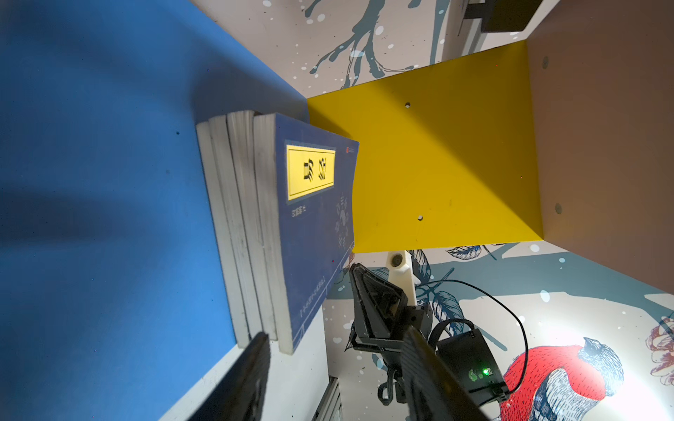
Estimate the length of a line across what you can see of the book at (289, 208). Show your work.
True span ≈ 12.9 cm
Edges: (273, 114), (310, 321)
Span in the image = √((310 - 273)² + (321 - 114)²) = 210 px
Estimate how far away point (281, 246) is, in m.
0.132
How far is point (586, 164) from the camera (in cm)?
18.9
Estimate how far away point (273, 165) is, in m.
0.124
